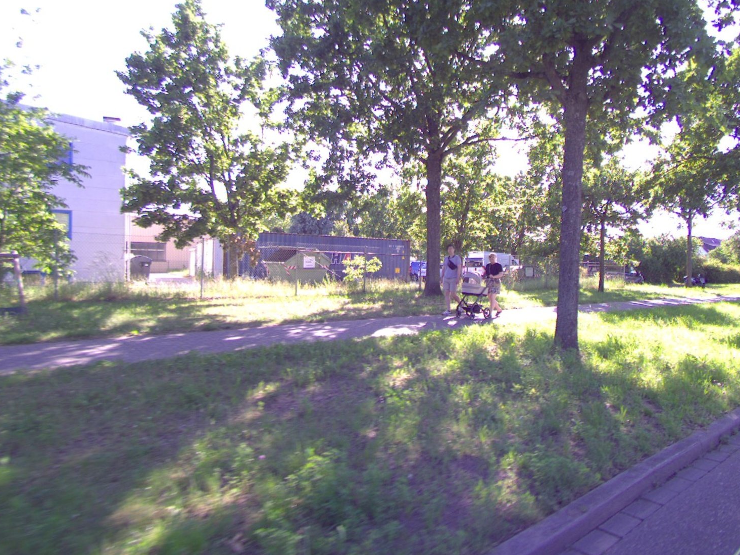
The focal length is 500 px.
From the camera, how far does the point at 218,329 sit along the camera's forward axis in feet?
30.1

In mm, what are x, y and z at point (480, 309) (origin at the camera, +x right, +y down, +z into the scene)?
(2753, 773, 12443)

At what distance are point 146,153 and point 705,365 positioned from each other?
15650mm

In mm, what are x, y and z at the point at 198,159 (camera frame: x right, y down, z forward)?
(-5970, -3956, 17437)

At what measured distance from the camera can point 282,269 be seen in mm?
26132

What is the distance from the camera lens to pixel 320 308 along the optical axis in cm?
1275

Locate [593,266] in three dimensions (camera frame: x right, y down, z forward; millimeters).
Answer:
(13551, -634, 30221)

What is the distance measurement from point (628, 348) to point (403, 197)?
1728 cm

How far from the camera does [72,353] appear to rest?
22.3 feet

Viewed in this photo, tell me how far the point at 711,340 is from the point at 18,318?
12.0m

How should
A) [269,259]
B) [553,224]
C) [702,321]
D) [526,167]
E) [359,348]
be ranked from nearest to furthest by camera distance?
1. [359,348]
2. [702,321]
3. [526,167]
4. [269,259]
5. [553,224]

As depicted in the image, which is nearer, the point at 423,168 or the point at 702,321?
the point at 702,321

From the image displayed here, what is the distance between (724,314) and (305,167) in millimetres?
13457

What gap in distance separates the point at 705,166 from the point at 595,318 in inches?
244

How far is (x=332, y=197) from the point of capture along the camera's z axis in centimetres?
1449

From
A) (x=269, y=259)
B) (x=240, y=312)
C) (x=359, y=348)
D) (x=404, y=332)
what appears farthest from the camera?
(x=269, y=259)

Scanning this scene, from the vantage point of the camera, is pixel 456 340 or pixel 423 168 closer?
pixel 456 340

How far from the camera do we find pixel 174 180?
616 inches

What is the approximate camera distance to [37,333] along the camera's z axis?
26.3ft

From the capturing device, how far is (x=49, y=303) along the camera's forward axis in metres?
10.7

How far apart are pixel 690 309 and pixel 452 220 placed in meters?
13.3

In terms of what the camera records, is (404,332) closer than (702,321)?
Yes

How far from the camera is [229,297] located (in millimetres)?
14953
